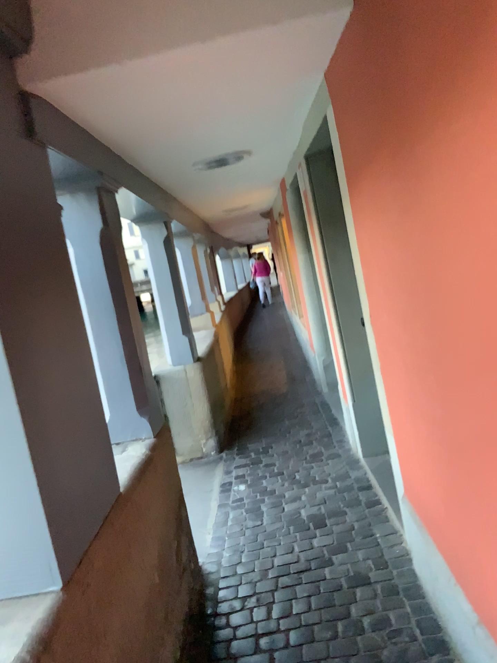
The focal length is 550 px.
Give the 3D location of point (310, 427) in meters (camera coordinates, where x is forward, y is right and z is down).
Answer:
(4.36, 0.50, 0.81)

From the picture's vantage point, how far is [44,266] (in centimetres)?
154

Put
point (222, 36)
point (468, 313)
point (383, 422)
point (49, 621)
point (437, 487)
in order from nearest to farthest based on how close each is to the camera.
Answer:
point (468, 313), point (49, 621), point (222, 36), point (437, 487), point (383, 422)

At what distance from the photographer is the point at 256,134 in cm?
285

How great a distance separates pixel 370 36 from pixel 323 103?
92 centimetres

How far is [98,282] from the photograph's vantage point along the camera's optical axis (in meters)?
2.39

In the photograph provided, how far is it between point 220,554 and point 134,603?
1.12 m

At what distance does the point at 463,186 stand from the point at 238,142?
212 cm

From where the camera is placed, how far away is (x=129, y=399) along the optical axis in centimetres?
244

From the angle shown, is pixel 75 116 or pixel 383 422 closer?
pixel 75 116

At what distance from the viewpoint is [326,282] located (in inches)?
141

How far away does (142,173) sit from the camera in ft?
10.5

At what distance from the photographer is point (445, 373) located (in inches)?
53.5

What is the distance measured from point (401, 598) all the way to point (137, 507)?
108 centimetres

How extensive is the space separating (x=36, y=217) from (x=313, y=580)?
1.86 m

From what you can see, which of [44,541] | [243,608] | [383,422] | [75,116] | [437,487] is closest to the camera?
[44,541]

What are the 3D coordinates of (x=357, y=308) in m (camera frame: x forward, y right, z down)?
(3.38, 0.67, -0.10)

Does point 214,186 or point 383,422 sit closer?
point 383,422

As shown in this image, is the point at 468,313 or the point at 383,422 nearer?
the point at 468,313

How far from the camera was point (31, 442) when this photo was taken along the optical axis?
1.30 m

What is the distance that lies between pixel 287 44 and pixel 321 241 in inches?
75.4

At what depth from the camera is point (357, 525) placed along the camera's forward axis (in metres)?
2.78

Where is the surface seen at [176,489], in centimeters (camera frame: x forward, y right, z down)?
(264, -34, 79)
